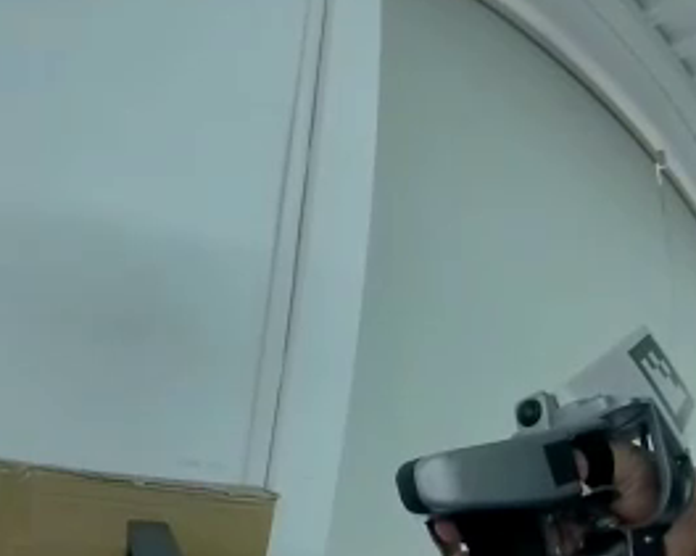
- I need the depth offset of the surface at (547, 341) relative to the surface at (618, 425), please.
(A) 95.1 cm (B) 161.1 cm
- A
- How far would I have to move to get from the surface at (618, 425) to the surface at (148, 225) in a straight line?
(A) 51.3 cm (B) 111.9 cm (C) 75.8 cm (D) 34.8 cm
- A
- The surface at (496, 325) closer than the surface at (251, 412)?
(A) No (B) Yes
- A
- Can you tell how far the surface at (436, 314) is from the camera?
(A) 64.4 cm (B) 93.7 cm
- B
